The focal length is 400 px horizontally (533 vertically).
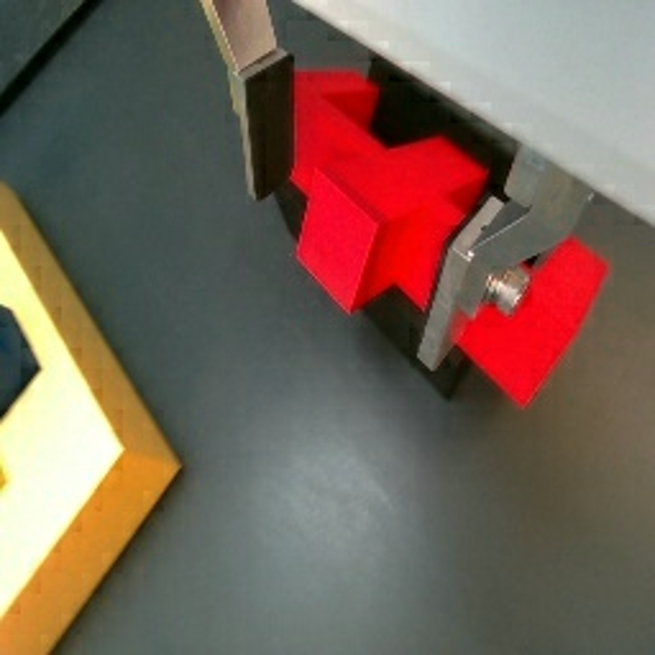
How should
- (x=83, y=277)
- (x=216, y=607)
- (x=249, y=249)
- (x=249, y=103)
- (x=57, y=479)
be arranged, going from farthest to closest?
(x=83, y=277), (x=249, y=249), (x=216, y=607), (x=57, y=479), (x=249, y=103)

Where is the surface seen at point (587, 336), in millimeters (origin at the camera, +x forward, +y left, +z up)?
(201, -135, -2)

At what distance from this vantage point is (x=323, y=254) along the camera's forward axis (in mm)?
154

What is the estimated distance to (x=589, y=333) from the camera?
7.92 inches

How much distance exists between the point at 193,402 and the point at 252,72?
0.148m

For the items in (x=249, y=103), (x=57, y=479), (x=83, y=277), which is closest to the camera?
(x=249, y=103)

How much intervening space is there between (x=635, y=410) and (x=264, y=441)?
0.184 metres

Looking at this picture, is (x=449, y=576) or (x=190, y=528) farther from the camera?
(x=190, y=528)

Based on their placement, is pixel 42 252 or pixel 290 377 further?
pixel 42 252

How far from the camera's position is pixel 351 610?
190 mm

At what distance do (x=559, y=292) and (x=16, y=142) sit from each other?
40.3cm

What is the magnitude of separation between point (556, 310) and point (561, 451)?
7.8cm

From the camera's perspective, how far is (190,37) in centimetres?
32.2

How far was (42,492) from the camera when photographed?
0.586 ft

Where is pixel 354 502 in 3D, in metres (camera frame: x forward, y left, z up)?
(0.203, -0.018, -0.066)

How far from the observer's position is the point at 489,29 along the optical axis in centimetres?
6.3

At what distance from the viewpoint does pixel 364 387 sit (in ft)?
0.714

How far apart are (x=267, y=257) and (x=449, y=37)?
0.192 metres

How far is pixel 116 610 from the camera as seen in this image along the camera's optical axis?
0.696 feet

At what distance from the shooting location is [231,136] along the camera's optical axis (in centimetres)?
28.4

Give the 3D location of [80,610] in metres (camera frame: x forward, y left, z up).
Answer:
(0.216, 0.130, -0.114)

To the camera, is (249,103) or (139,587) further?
(139,587)

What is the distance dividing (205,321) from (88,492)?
3.90 inches
